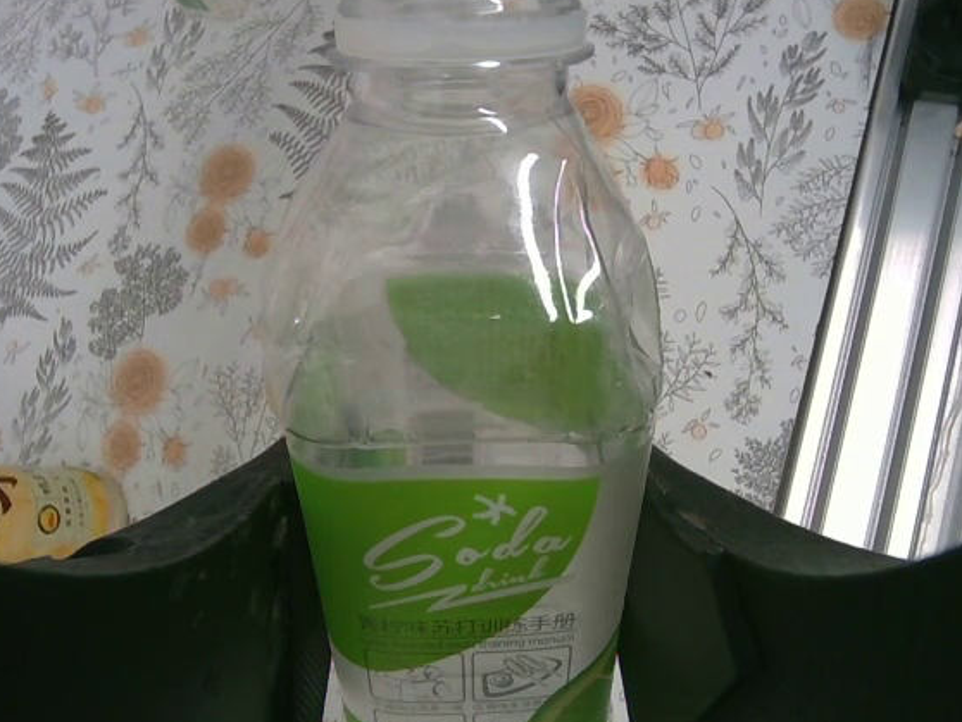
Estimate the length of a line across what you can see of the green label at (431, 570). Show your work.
True size: about 3.6 cm
Endpoints: (316, 566), (570, 577)
Size in the image = sqrt((570 - 316)^2 + (577 - 566)^2) = 254 px
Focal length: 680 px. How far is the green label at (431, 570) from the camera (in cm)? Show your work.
Distance = focal length * true size / size in the image = 680 * 3.6 / 254 = 9.6 cm
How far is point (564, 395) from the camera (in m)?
0.08
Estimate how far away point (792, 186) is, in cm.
36.9
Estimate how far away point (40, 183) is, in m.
0.48
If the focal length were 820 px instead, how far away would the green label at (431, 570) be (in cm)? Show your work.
Distance = focal length * true size / size in the image = 820 * 3.6 / 254 = 11.6 cm
